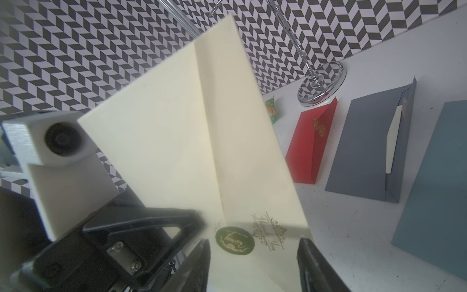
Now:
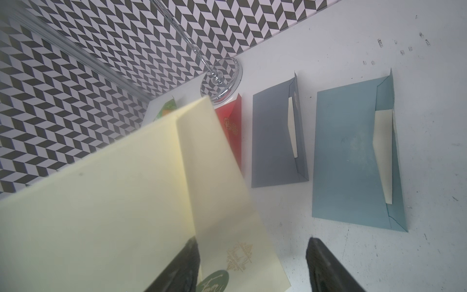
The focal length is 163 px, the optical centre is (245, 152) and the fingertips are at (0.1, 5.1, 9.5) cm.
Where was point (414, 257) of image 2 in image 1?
out of view
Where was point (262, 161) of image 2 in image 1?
[343, 167]
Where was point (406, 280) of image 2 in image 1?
out of view
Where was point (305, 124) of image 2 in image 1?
[412, 139]
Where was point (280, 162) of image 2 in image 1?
[366, 174]
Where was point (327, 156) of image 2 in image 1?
[433, 182]
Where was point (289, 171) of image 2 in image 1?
[374, 186]
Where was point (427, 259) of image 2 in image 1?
out of view
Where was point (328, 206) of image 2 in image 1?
[418, 241]
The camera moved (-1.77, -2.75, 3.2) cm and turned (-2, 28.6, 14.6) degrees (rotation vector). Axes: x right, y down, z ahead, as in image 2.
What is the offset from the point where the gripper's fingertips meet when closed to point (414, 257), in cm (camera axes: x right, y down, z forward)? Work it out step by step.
Same point in image 1: out of view, so can't triangulate
Depth by eye ~ 18.3 cm
Right of the camera ~ 19.1 cm
Down from the camera ~ 11.0 cm
Offset = (right, down, depth) - fingertips = (19.1, 11.0, 18.3) - (0.1, 5.1, 9.5) = (19.0, 5.9, 8.8) cm
Between the fingers? no
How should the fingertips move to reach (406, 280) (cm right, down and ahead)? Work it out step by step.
Same point in image 1: out of view, so can't triangulate
Depth by eye ~ 18.0 cm
Right of the camera ~ 18.0 cm
Down from the camera ~ 13.3 cm
Offset = (right, down, depth) - fingertips = (18.0, 13.3, 18.0) - (0.1, 5.1, 9.5) = (17.9, 8.2, 8.5) cm
Between the fingers? no
